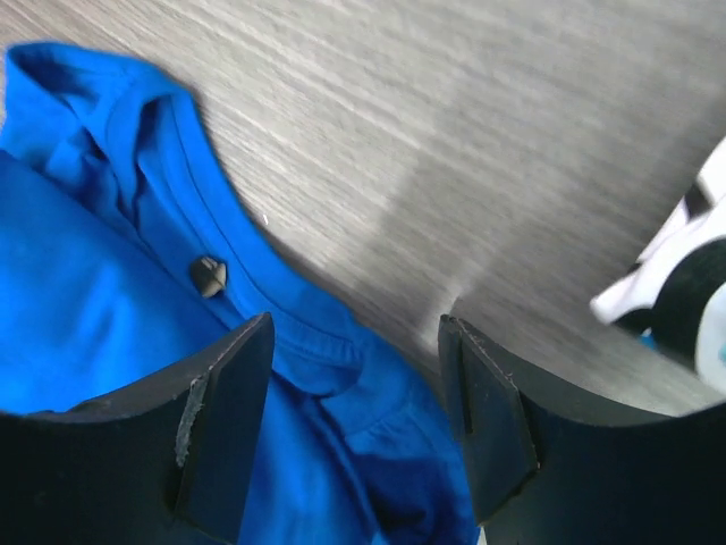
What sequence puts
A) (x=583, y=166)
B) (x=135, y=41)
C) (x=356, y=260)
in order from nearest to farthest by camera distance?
1. (x=583, y=166)
2. (x=356, y=260)
3. (x=135, y=41)

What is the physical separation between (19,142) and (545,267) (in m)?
0.228

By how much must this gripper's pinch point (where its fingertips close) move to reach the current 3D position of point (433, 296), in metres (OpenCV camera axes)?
(0.026, -0.009, 0.002)

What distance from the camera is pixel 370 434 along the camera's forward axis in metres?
0.155

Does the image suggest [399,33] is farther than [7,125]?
No

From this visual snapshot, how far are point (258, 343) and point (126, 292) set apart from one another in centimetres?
6.8

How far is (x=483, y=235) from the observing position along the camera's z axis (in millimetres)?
141

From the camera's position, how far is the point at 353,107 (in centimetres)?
15.2

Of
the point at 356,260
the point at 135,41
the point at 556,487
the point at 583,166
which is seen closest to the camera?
the point at 556,487

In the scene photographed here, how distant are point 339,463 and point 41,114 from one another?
0.198 metres

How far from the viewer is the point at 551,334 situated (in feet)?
0.452

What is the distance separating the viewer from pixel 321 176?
16.1 cm

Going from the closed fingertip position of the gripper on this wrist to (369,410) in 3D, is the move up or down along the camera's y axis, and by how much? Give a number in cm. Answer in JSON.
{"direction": "down", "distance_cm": 3.0}

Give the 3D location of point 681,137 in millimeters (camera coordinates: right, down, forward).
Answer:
(84, -36, 117)

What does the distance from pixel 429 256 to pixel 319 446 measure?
77 millimetres

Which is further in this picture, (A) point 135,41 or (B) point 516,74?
(A) point 135,41

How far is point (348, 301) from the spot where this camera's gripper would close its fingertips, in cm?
1.7

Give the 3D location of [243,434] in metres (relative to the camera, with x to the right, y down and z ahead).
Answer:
(-0.031, 0.041, 0.112)

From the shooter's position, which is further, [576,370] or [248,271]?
[248,271]

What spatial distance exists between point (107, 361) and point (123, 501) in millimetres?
110

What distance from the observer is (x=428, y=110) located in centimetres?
14.2

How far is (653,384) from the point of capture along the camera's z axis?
128mm

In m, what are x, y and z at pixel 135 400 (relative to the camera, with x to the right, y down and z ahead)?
(-0.038, 0.021, 0.074)

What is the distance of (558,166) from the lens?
0.130 metres

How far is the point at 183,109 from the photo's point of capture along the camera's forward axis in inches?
7.00

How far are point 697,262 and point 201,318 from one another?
0.158m

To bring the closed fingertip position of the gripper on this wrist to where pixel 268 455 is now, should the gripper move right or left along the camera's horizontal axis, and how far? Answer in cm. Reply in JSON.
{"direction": "left", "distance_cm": 3.0}
